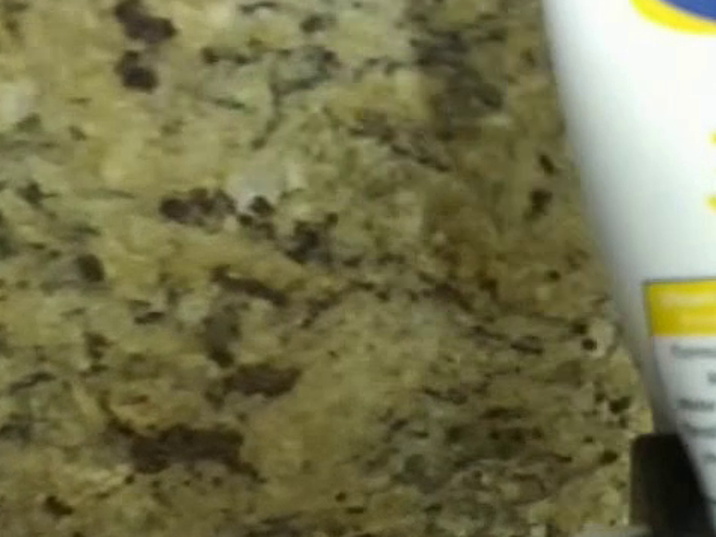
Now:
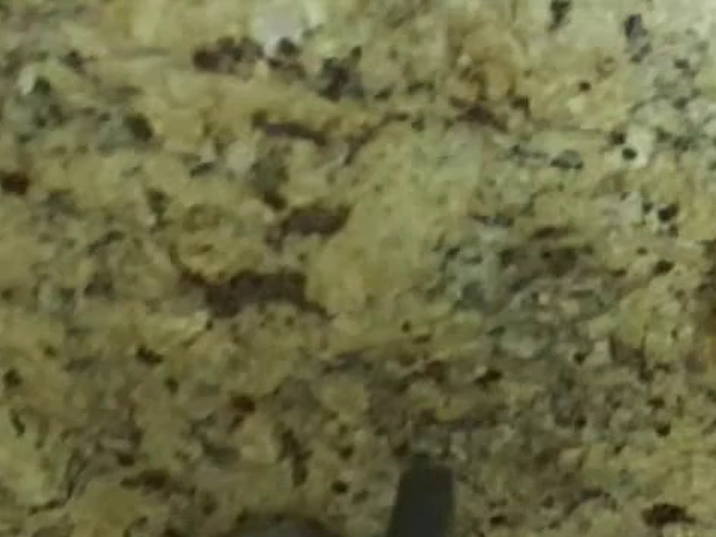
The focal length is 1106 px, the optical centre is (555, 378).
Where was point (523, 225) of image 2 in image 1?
[475, 404]
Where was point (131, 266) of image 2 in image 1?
[56, 410]
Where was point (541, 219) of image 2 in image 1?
[494, 400]
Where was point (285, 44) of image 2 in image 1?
[259, 202]
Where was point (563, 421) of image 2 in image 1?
out of view
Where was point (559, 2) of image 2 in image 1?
[540, 193]
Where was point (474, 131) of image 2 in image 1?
[438, 308]
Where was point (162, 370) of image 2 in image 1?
[69, 522]
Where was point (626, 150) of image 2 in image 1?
[586, 340]
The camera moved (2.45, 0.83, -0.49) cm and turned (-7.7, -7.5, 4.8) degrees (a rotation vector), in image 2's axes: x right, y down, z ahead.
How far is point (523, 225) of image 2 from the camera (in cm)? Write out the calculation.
In image 1: (475, 404)
Lens distortion: small
Corrected for the turn = (475, 404) rotated by (7.7, 7.5, -4.8) degrees = (616, 255)
Shift in x = 616 - 523 = 93 px
Pixels from centre = 616 - 555 = 61 px
Depth = (focal length * move right - pixels from centre * move ahead) / shift = (1106 * 2.45 - 61 * (-0.49)) / 93 = (2709.7 - (-29.89)) / 93 = 2739.59 / 93 = 29.5 cm
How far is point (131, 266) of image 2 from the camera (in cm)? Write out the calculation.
In image 1: (56, 410)
Lens distortion: small
Corrected for the turn = (56, 410) rotated by (7.7, 7.5, -4.8) degrees = (218, 297)
Shift in x = 218 - 131 = 87 px
Pixels from centre = 218 - 555 = -337 px
Depth = (focal length * move right - pixels from centre * move ahead) / shift = (1106 * 2.45 - (-337) * (-0.49)) / 87 = (2709.7 - 165.13) / 87 = 2544.57 / 87 = 29.2 cm
